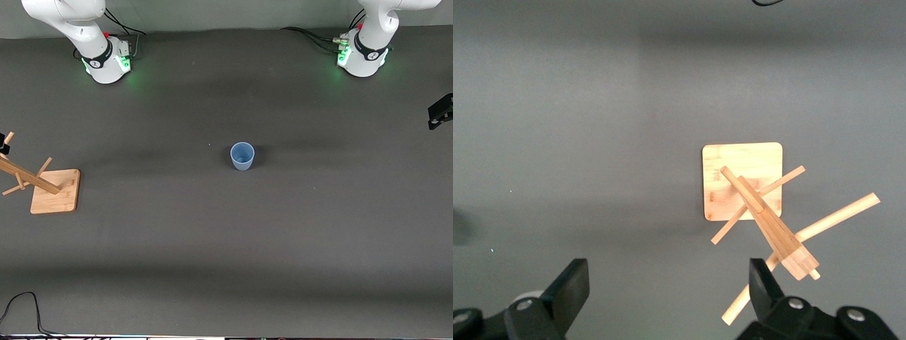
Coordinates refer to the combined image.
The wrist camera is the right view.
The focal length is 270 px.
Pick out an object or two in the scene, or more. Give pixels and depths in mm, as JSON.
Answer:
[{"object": "rack", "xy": [764, 212], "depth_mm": 342}]

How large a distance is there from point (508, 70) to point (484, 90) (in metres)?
0.07

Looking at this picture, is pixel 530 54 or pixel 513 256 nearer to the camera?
pixel 530 54

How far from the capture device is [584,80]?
55.6 cm

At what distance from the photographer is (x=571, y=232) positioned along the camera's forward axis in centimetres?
61.0

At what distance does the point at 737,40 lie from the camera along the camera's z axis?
1.745 feet

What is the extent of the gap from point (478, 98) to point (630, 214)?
0.40 m

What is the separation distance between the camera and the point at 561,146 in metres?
0.58

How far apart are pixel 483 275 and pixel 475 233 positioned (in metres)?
0.10

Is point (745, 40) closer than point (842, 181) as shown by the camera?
Yes

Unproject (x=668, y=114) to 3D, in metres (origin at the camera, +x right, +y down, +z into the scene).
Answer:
(-0.027, -0.116, 0.560)

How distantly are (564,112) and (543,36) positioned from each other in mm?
153

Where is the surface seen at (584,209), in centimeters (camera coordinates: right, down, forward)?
(-21.2, 8.6, 60.0)

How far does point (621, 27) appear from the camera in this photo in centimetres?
53.7

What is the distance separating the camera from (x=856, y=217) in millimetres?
580

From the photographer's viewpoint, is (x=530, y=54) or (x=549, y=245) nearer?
(x=530, y=54)

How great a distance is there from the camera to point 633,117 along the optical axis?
1.849 feet

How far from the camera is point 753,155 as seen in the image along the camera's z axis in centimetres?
55.6
